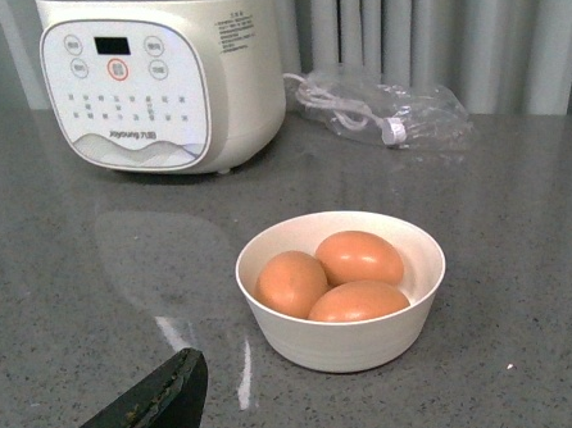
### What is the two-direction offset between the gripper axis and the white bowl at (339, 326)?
0.019 m to the left, then 0.083 m down

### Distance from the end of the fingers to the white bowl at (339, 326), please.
0.144 m

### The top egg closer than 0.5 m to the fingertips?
yes

